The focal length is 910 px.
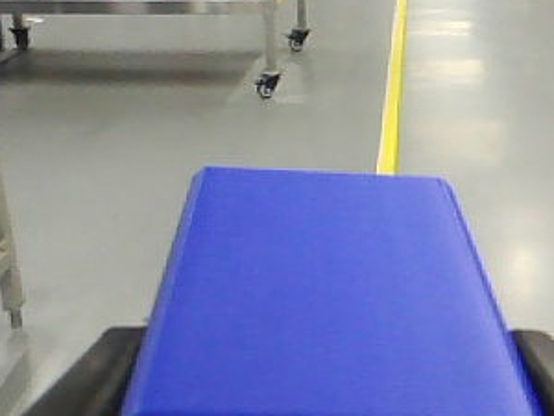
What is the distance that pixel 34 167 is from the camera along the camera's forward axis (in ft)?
10.021

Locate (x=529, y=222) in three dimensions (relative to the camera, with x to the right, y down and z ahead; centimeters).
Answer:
(69.6, 4.1, 248.6)

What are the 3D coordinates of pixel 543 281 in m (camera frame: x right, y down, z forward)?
(0.648, 0.180, 2.193)

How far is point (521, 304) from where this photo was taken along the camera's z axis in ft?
6.930

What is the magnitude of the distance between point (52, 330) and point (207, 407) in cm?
211.1

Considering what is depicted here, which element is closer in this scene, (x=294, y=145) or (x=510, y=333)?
(x=510, y=333)

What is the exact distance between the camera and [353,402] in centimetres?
9.4

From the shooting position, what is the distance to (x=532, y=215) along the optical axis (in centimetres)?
253.3

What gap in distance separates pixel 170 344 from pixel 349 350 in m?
0.020

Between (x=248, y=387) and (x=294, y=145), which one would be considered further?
(x=294, y=145)

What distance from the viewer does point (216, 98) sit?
363.6 centimetres

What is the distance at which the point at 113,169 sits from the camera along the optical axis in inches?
118.42

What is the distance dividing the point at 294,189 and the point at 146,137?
3156 mm

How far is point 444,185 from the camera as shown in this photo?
0.161 m

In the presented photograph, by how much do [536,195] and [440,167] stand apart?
341 millimetres

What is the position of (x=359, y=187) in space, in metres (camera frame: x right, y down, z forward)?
(0.014, -0.003, 0.149)

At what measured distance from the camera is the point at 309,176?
0.160 metres

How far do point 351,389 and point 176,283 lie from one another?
0.030m

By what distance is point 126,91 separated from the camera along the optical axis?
3760 millimetres

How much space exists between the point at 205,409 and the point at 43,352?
2043 mm
